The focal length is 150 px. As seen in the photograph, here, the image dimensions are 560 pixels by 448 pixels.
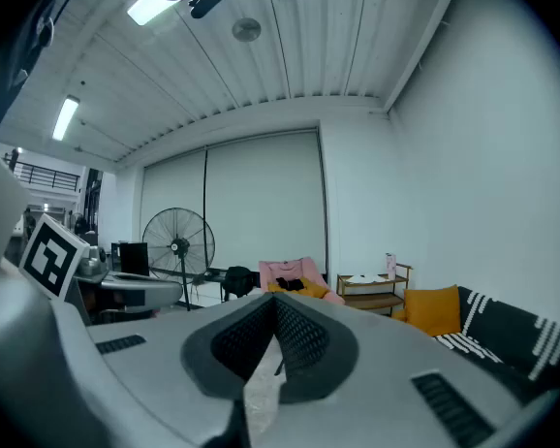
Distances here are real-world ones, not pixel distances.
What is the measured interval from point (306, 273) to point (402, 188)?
1678 millimetres

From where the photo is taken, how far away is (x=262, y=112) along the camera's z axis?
1.880 m

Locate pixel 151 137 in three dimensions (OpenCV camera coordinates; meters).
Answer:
(-2.737, -1.850, 2.167)

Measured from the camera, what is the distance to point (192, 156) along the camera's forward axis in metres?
2.437

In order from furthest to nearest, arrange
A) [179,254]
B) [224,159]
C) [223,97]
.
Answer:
[224,159], [223,97], [179,254]

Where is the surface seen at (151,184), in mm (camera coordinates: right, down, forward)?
(-3007, -906, 2649)

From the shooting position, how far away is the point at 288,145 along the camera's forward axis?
2100mm

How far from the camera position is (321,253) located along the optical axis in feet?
6.424

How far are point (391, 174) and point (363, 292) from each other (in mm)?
1561

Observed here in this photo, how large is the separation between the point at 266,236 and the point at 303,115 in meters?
1.843

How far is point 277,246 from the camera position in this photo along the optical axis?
6.781ft

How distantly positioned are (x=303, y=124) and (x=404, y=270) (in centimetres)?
242.2

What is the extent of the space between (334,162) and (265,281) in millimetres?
1675

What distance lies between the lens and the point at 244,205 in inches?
85.88

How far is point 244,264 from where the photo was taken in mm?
2146

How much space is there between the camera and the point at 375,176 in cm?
165.9

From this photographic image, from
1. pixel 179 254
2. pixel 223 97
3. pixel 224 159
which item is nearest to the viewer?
pixel 179 254

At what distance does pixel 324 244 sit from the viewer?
1955 mm

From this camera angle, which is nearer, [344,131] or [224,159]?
[344,131]

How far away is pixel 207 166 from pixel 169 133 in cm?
126.4

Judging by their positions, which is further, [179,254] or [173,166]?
[173,166]

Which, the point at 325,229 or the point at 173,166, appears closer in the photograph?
the point at 325,229

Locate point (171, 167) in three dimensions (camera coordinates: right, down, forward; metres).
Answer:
(-2.344, -1.216, 2.546)
